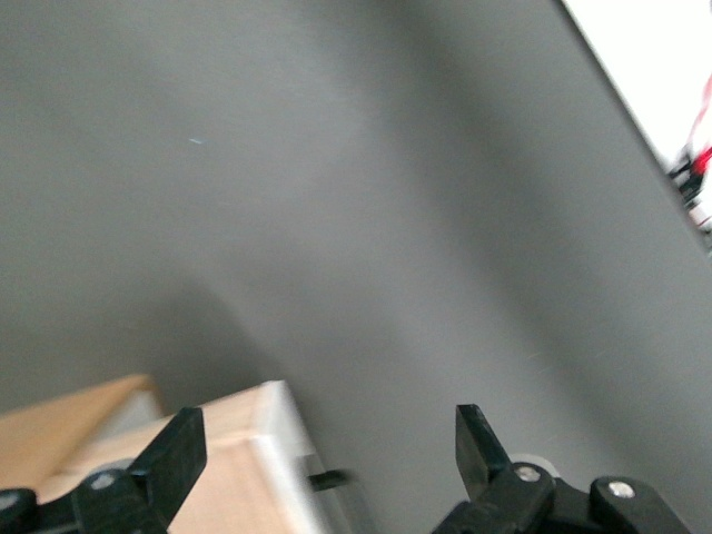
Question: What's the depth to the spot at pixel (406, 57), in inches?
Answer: ~16.1 inches

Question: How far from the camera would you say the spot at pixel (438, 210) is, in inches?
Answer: ~17.4 inches

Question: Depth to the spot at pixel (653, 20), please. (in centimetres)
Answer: ~41.0 centimetres

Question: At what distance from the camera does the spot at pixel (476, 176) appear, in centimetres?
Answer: ~43.6 centimetres

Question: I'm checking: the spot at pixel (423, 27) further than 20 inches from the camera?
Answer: Nope

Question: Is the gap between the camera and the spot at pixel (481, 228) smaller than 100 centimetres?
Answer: Yep

